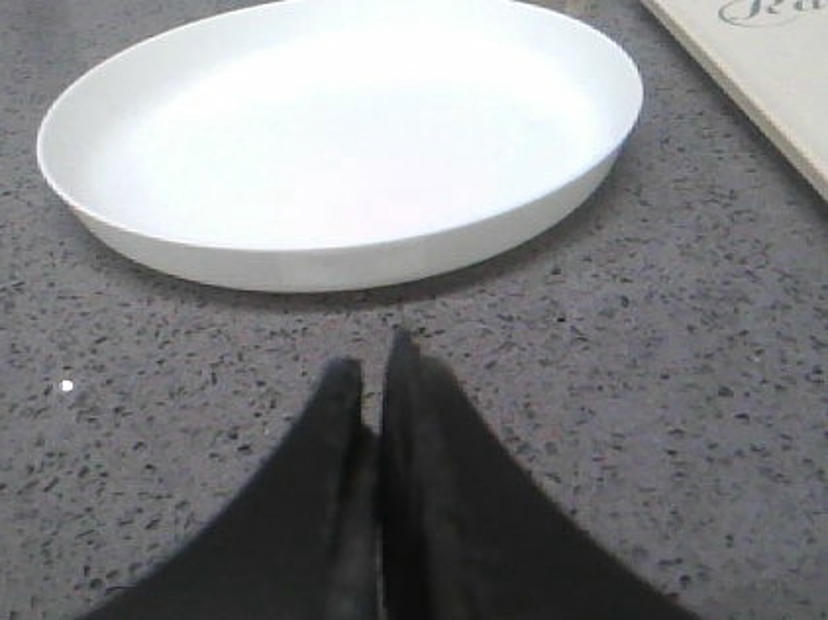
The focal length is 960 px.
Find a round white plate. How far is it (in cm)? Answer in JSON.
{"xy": [342, 136], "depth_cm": 32.0}
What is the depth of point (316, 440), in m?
0.097
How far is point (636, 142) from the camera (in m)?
0.302
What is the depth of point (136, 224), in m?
0.275
